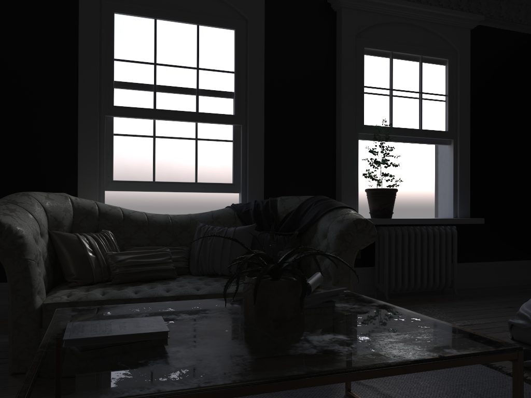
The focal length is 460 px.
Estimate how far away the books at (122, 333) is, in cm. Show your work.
Edges: (63, 335), (169, 329)
Physical size ≈ 34.0 cm
Size in the image = √((169 − 63)² + (335 − 329)²) = 106 px
Distance from the camera = focal length × physical size / size in the image = 460 × 34.0 / 106 = 147.5 cm
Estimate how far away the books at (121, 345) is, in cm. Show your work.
Edges: (76, 349), (156, 342)
Physical size ≈ 27.1 cm
Size in the image = √((156 − 76)² + (349 − 342)²) = 80 px
Distance from the camera = focal length × physical size / size in the image = 460 × 27.1 / 80 = 155.8 cm
